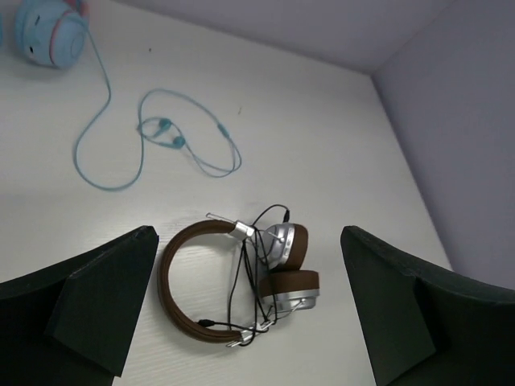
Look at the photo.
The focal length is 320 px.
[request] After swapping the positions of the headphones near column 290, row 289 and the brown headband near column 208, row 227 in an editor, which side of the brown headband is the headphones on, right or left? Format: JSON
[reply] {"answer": "left"}
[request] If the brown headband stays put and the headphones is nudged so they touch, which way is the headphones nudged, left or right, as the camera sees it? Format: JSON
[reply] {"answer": "left"}
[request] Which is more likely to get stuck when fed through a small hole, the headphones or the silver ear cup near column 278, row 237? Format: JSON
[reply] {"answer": "the headphones"}
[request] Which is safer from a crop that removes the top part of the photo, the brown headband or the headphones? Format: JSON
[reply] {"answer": "the headphones"}
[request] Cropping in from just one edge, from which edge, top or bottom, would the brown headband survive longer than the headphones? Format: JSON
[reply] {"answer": "bottom"}
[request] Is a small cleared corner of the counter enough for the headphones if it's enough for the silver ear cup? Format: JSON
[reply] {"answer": "no"}
